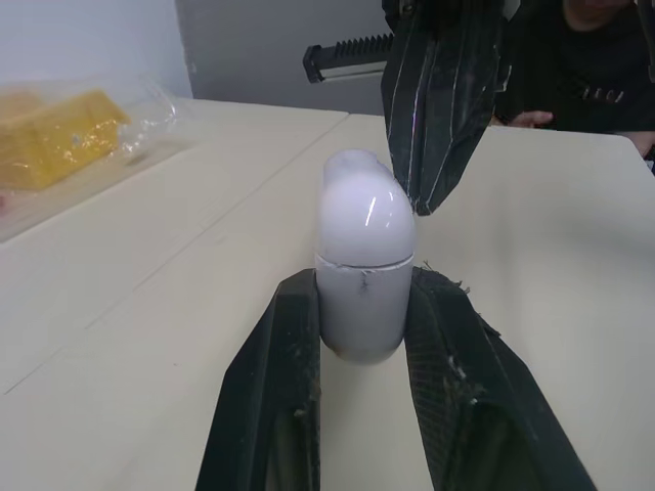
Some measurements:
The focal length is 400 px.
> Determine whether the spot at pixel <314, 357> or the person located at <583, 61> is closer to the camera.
That would be the spot at pixel <314, 357>.
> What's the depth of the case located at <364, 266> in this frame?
The case located at <364, 266> sits about 7.5 cm away.
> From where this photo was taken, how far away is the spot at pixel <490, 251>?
The depth is 29.6 cm.
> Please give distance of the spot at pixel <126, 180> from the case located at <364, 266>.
About 44.2 cm apart.
